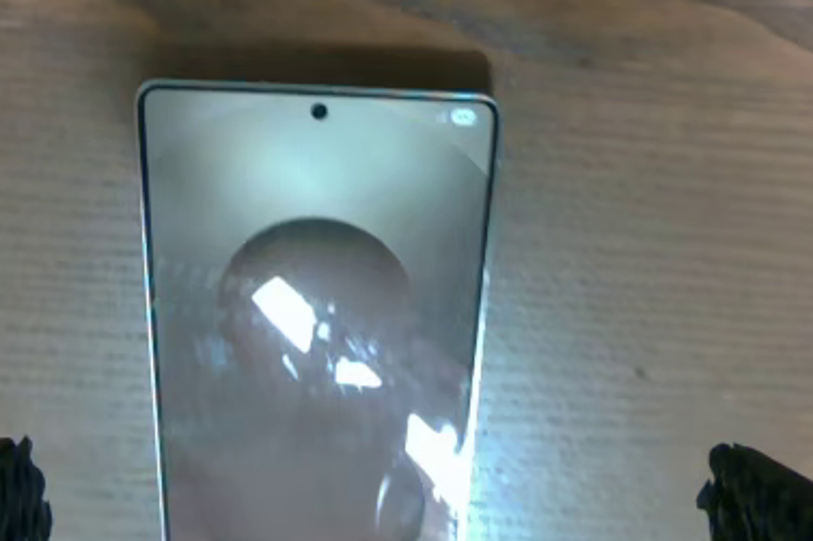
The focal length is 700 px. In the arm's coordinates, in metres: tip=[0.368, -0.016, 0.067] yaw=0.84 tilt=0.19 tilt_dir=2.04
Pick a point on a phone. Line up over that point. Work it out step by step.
Phone: pixel (320, 184)
Where the gripper would land: (364, 301)
Offset right in the picture ≈ -0.009 m
Offset up in the picture ≈ 0.028 m
Picture right, in the arm's axes = (cos(yaw), sin(yaw)) = (cos(0.84), sin(0.84)) = (0.667, 0.745)
Picture up, in the arm's axes = (-sin(yaw), cos(yaw)) = (-0.745, 0.667)
Move = offset right × picture right + offset up × picture up = -0.009 × (0.667, 0.745) + 0.028 × (-0.745, 0.667) = (-0.027, 0.012) m
Goal = tip + move = (0.368, -0.016) + (-0.027, 0.012) = (0.341, -0.004) m
Distance to move = √((-0.027)² + 0.012²) = 0.030 m
Lined up already (within 0.02 m)? 0.030 ≥ 0.02, so no
